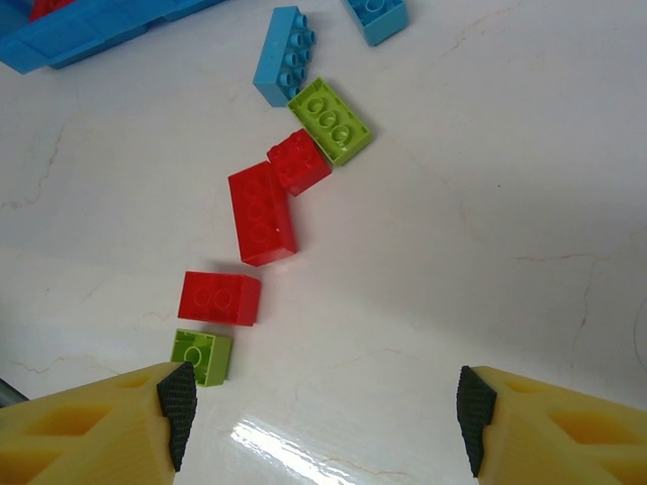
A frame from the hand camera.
To be in line with the small green brick near x=340, y=133, the fingertips should slide 9 millimeters right.
In the plane perpendicular to the gripper's axis, the tool must move to align with the light blue lego near x=286, y=55 by 28 millimeters left and 65 millimeters up.
The axial distance from the jaws to the small green brick near x=340, y=133 is 206 millimeters.
In my own camera frame, to point at the small green brick near x=340, y=133 I have to go up.
